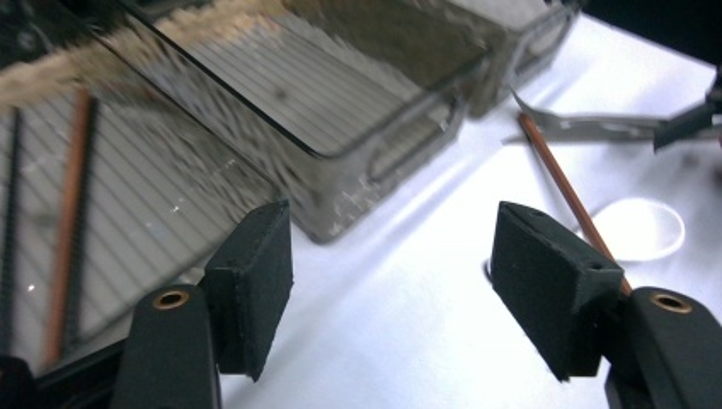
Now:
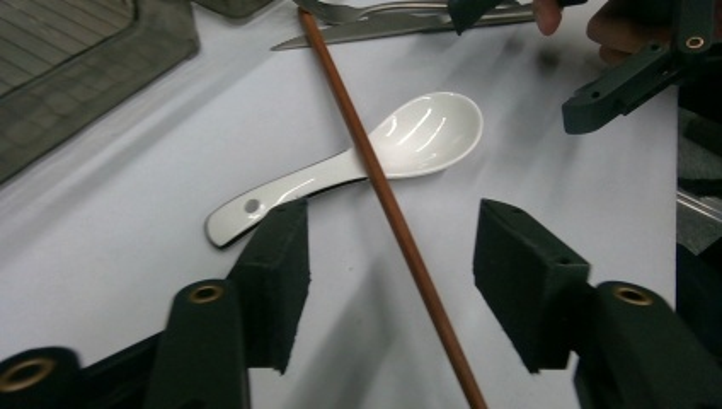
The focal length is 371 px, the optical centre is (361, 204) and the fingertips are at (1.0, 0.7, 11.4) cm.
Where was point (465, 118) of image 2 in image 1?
[666, 224]
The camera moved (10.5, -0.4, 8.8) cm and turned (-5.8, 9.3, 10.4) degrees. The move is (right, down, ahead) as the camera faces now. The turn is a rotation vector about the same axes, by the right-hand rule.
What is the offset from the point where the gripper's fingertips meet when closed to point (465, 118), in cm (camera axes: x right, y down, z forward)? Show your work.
Match in image 1: (666, 224)
Lens distortion: small
Without the rotation = (666, 224) rotated by (5.8, -9.3, -10.4) degrees = (574, 142)
Parallax in x = 574 - 465 = 109 px
Pixels from centre = 574 - 361 = 213 px
Depth = (focal length * move right - pixels from centre * move ahead) / parallax = (371 * 10.5 - 213 * 8.8) / 109 = (3895.5 - 1874.4) / 109 = 2021.1 / 109 = 18.5 cm
Right of the camera = (x - centre x) * depth / focal length = (465 - 361) * 18.5 / 371 = 5.2 cm
Down from the camera = (y - centre y) * depth / focal length = (118 - 204) * 18.5 / 371 = -4.3 cm
From the fingertips = (right, down, depth) - fingertips = (5.2, -4.3, 18.5) - (1.0, 0.7, 11.4) = (4.2, -5.0, 7.1) cm
Would closing now pinch that exact spot? no
